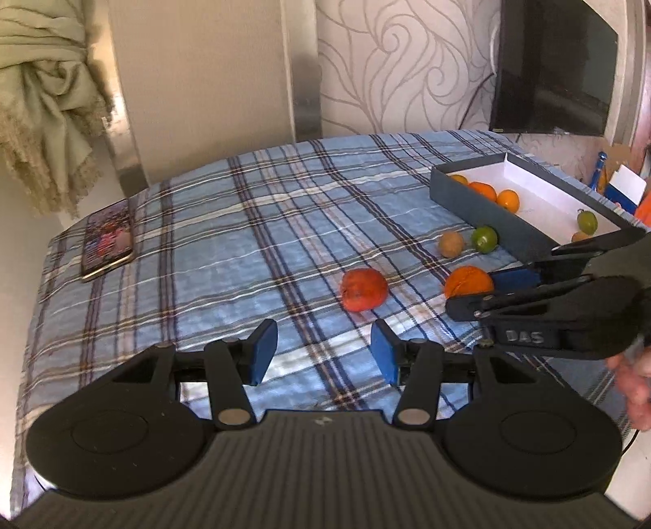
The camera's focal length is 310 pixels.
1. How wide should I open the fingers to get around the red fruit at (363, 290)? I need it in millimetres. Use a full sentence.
For the red fruit at (363, 290), the width is 37 mm.
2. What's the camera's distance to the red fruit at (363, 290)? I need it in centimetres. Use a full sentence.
The red fruit at (363, 290) has a depth from the camera of 21.5 cm.
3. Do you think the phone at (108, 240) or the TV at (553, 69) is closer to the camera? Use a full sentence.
Of the TV at (553, 69) and the phone at (108, 240), the one nearer the lens is the phone.
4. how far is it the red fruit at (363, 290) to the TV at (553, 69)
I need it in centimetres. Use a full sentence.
Going straight from the red fruit at (363, 290) to the TV at (553, 69) covers 94.1 cm.
